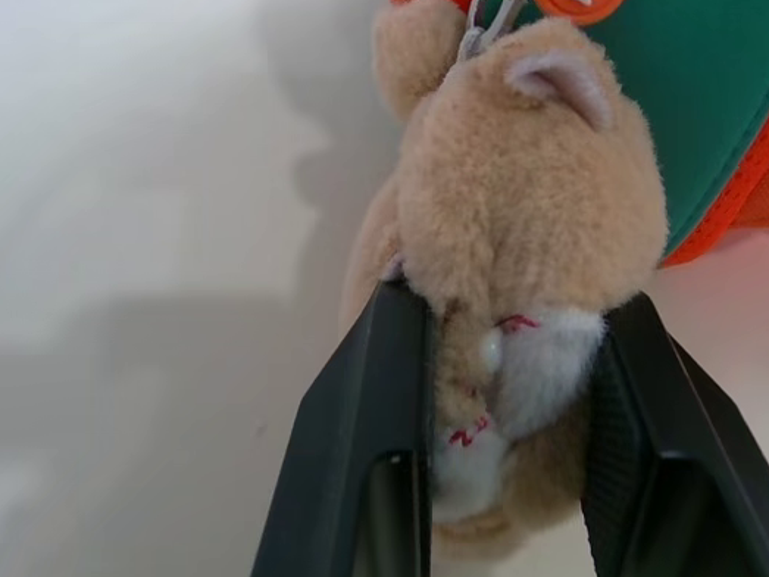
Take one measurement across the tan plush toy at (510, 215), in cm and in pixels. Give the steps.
True size ~ 7.6 cm
Endpoints: (472, 552), (532, 26)
Size in pixels = sqrt((532 - 472)**2 + (552 - 26)**2) = 529 px
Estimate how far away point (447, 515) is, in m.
0.077
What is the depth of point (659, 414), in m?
0.062
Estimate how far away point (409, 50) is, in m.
0.103
